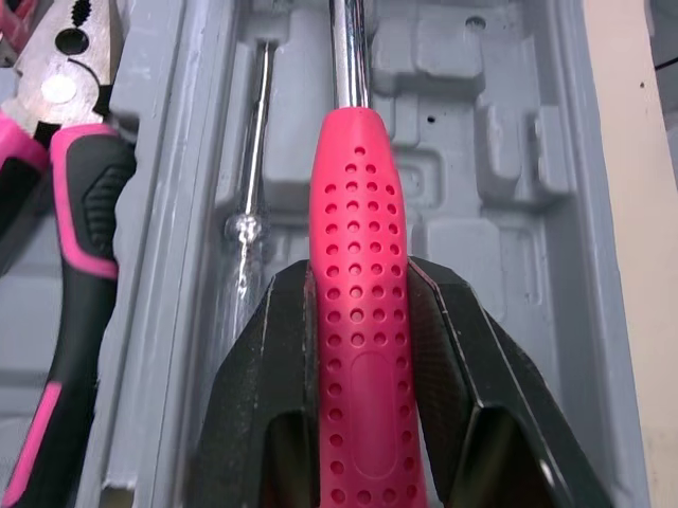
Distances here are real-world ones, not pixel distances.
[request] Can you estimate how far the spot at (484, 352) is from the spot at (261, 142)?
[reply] 3 in
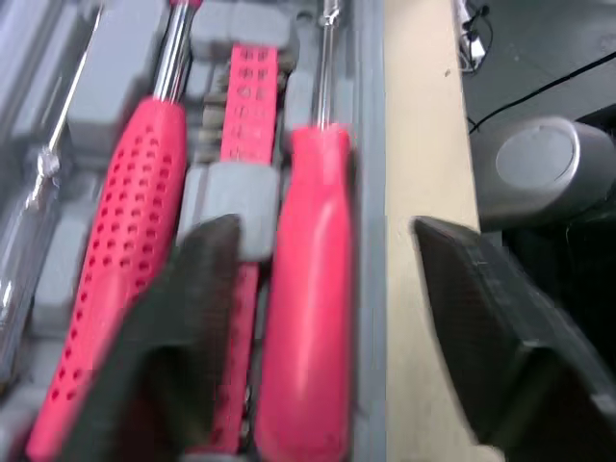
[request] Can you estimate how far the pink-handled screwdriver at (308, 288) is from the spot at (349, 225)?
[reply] 1 in
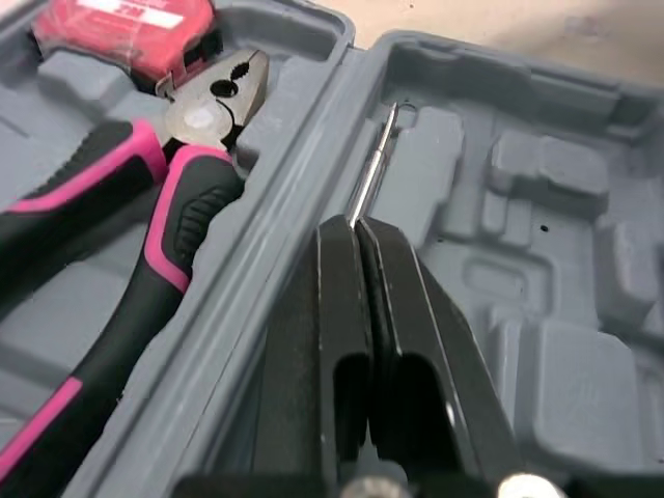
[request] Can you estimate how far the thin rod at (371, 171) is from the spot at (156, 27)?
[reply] 4 in
